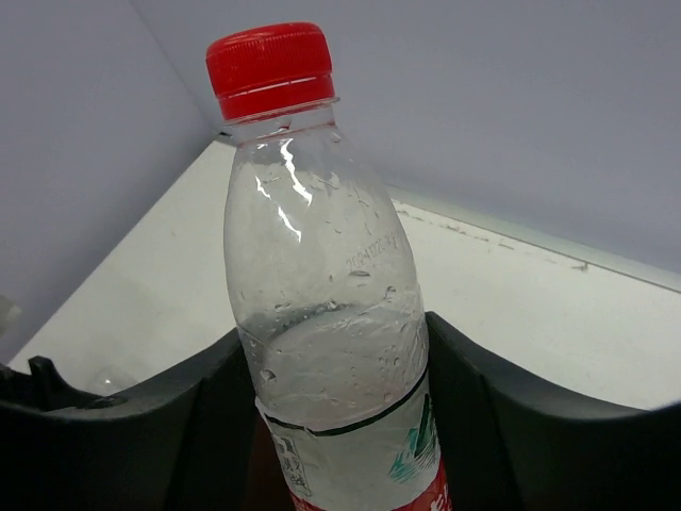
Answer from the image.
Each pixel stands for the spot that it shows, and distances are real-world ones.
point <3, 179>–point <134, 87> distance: 0.240 meters
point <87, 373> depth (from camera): 0.575 meters
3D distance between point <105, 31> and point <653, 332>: 0.820 meters
